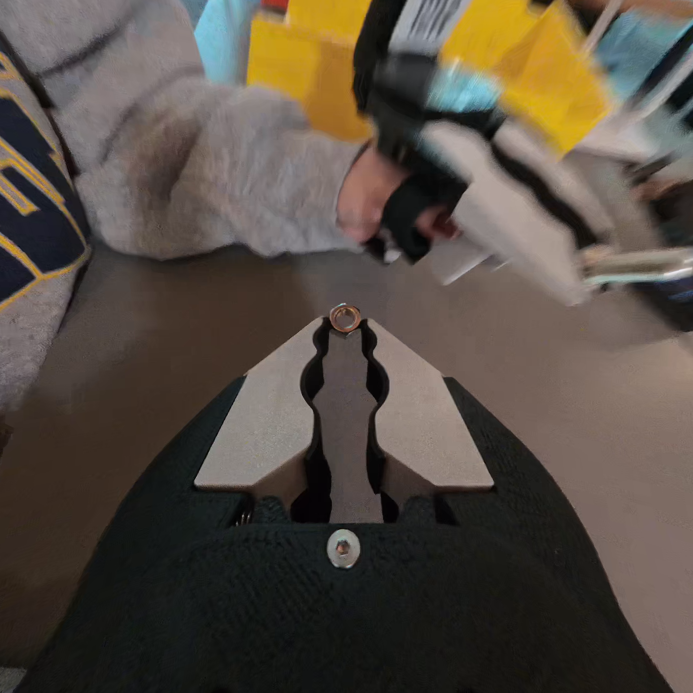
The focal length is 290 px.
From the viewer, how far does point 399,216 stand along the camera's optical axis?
0.494 ft

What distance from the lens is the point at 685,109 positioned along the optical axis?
153.5cm

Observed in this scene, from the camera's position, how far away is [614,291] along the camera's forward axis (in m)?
0.299

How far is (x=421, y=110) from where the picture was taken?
139 mm

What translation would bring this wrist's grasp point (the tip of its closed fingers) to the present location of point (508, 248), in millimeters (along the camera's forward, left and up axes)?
(-31, -68, 28)

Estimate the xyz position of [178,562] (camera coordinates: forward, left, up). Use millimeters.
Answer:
(49, 28, -36)

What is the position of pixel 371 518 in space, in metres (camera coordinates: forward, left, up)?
(0.179, -0.015, -0.106)

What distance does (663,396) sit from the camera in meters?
0.254

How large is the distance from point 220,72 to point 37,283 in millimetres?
335

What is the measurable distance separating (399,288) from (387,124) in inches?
5.35

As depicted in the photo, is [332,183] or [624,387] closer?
[332,183]

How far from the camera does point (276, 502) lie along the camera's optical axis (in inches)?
2.36

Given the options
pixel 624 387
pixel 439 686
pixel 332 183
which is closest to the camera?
pixel 439 686

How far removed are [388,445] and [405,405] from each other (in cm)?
1.6

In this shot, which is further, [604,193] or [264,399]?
[604,193]

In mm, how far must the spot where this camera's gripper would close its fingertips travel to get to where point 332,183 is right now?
101

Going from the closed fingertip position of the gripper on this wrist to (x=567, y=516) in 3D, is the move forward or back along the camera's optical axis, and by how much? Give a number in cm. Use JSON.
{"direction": "back", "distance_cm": 9.5}

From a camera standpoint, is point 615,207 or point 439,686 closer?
point 439,686

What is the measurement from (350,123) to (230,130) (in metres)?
0.121

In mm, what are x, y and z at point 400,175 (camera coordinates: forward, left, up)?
(156, -29, 92)

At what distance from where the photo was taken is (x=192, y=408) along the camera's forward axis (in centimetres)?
18.8

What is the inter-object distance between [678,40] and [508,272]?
642 millimetres

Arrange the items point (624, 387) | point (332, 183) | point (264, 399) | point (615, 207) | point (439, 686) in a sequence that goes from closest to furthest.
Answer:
point (439, 686), point (264, 399), point (332, 183), point (624, 387), point (615, 207)

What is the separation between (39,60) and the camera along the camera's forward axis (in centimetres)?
17.3

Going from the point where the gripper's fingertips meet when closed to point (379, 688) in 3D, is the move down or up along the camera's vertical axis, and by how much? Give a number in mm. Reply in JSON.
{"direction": "down", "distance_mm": 56}

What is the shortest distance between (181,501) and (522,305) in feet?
0.974

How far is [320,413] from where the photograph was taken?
0.660ft
